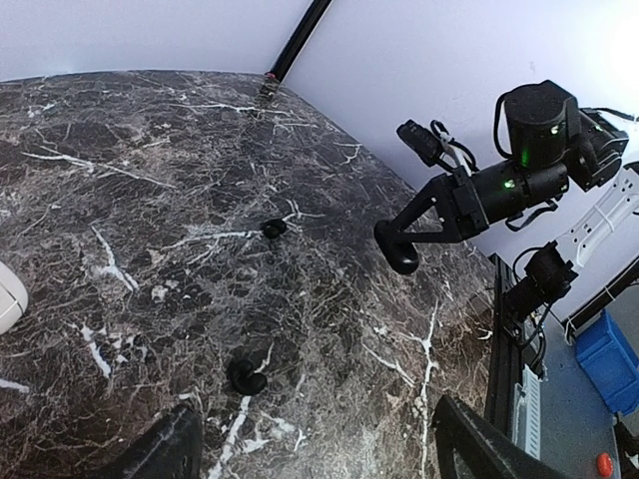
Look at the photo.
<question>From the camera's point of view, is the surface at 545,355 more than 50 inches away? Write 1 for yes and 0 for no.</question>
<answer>0</answer>
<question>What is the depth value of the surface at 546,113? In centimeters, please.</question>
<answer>22.5 centimeters.</answer>
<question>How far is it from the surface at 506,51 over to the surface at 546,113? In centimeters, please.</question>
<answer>52.7 centimeters.</answer>
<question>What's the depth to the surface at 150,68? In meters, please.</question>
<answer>0.522 meters.</answer>
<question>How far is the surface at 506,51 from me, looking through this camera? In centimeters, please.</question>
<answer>58.5 centimeters.</answer>
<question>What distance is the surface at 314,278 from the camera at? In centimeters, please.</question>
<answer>34.8 centimeters.</answer>
